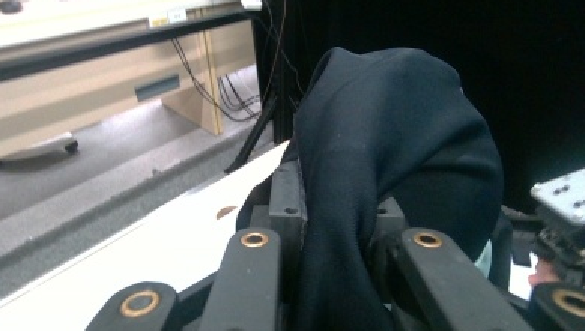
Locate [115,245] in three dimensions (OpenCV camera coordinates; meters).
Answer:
(-0.276, 0.125, 0.500)

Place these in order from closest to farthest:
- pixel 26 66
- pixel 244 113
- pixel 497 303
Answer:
pixel 497 303 < pixel 26 66 < pixel 244 113

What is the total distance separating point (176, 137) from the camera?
1789 mm

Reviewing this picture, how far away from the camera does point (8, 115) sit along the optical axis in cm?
109.6

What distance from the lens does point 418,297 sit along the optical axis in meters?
0.062

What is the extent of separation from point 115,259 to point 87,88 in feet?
3.325

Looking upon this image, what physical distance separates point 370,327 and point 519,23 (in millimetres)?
1094

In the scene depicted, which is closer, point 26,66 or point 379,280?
point 379,280

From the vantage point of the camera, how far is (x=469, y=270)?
0.062 metres

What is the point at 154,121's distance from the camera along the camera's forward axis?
1.930 meters

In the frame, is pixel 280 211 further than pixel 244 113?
No

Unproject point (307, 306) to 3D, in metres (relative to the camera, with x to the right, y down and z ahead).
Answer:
(0.003, 0.033, 0.075)

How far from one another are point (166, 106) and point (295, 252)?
7.113 feet

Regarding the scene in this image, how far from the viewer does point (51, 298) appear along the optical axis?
17.01 inches

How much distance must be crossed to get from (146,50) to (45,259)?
88.4cm

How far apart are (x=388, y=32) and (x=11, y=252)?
1.604 m

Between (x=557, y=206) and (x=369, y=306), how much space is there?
29.9 cm

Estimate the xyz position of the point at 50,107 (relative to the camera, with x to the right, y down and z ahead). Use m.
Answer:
(-0.883, -0.211, 1.174)

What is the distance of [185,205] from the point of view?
56.8 cm

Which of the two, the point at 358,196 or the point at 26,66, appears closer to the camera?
the point at 358,196

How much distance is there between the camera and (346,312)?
0.073m

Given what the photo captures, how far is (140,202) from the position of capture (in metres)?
1.398

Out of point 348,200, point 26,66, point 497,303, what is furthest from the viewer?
point 26,66
